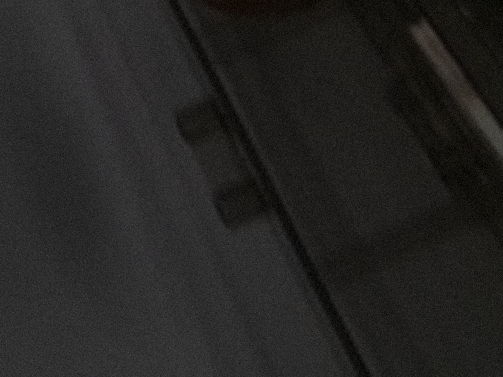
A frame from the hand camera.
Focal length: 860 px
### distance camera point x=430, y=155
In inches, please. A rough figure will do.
~10 inches

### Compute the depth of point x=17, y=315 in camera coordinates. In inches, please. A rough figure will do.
~10 inches

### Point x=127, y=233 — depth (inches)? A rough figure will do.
~10 inches

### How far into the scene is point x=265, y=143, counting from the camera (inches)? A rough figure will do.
~11 inches

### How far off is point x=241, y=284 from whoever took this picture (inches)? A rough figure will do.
~10 inches

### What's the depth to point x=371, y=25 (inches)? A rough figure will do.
~11 inches

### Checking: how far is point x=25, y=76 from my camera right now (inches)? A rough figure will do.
~11 inches

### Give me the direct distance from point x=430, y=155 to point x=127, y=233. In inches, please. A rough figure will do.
~4 inches

